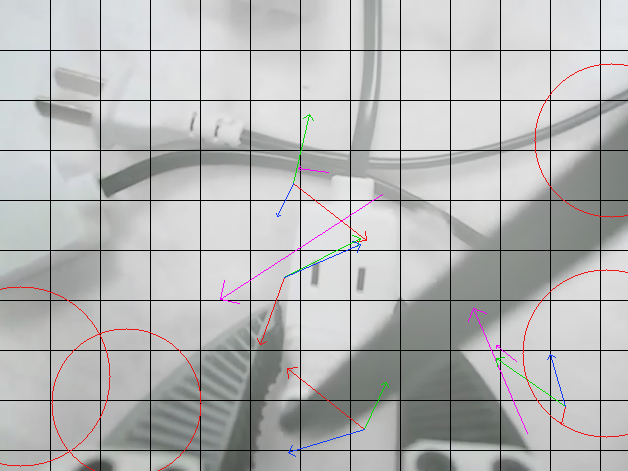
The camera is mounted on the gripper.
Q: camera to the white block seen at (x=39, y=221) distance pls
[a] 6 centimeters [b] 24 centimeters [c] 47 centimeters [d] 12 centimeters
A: d
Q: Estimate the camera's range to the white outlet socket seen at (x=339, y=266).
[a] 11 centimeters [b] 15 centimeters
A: a
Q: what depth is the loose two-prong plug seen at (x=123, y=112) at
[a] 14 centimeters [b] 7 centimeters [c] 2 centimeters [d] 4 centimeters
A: a
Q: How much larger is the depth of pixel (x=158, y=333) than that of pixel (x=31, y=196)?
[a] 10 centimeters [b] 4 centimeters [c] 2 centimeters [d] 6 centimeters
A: c
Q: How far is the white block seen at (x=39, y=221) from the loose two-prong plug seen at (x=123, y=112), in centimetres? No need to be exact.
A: 4 centimeters.
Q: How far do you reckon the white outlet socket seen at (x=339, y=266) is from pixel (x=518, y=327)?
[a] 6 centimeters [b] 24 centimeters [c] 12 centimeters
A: a
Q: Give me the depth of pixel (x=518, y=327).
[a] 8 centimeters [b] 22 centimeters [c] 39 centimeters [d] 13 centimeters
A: d
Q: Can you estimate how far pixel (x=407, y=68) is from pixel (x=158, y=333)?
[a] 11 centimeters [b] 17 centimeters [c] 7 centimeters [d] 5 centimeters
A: a
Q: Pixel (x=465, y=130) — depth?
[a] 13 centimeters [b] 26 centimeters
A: a
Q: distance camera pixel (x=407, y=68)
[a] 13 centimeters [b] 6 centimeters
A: a
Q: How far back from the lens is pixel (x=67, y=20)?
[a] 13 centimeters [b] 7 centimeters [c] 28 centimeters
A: a
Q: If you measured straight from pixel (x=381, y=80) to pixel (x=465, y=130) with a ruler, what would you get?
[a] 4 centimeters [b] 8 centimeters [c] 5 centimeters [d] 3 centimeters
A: d
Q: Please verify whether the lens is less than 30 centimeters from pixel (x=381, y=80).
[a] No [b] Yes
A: b
